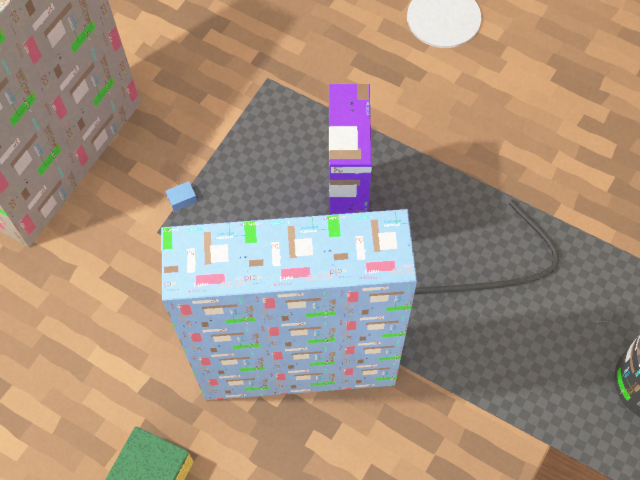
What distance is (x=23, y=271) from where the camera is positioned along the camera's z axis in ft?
3.284

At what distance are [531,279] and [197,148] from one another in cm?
38.3

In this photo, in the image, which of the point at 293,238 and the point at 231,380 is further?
the point at 231,380

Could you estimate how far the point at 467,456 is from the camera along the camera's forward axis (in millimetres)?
916

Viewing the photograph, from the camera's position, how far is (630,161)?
104.9 centimetres

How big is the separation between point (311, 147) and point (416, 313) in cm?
22.0

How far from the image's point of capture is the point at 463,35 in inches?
43.92

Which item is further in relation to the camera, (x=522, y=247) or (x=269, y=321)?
(x=522, y=247)

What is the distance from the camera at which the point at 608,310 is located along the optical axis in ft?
3.202

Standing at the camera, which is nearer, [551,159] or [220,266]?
[220,266]

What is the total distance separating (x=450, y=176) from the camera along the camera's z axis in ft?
3.419

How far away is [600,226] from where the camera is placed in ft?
3.334

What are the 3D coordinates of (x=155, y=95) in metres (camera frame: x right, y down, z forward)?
(-0.185, -0.162, 1.090)

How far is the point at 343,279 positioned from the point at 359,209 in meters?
0.224

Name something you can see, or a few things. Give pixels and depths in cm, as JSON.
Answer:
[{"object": "box", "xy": [349, 148], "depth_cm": 84.8}]

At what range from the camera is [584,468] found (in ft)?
5.258

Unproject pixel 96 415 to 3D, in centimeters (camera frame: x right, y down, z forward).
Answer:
(-21.5, 16.9, 93.7)

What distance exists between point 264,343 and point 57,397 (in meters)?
0.262
